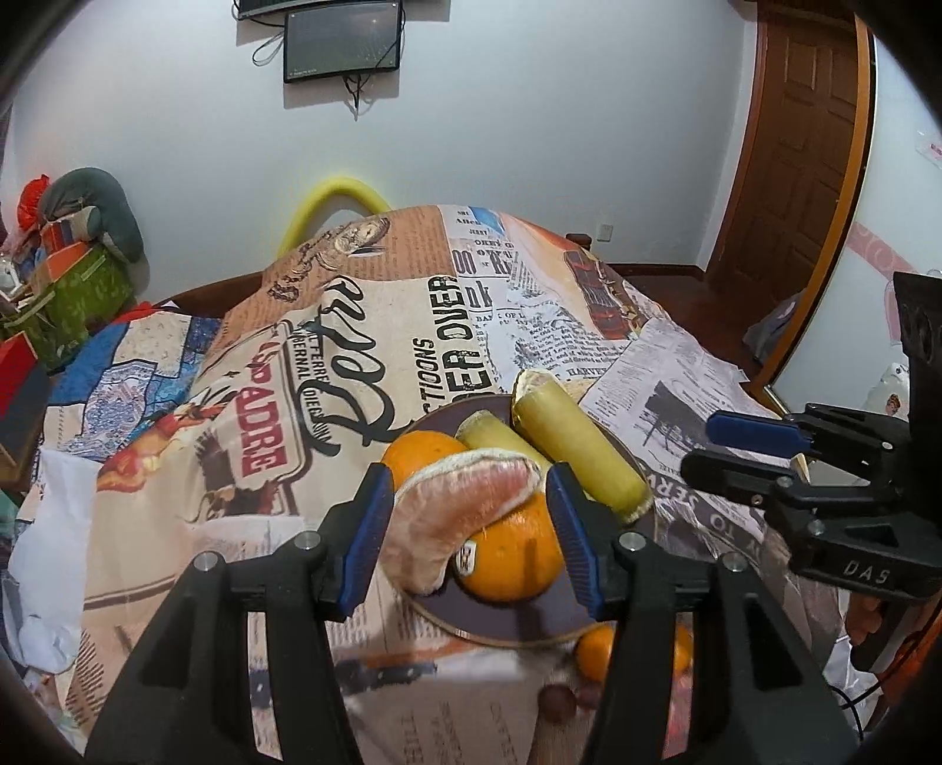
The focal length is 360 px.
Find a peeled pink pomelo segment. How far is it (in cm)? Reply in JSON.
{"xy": [469, 489], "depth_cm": 16.5}
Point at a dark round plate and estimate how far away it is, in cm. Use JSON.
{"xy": [551, 617], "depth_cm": 17.4}
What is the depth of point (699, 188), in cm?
158.9
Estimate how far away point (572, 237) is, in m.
0.897
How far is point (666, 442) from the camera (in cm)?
28.4
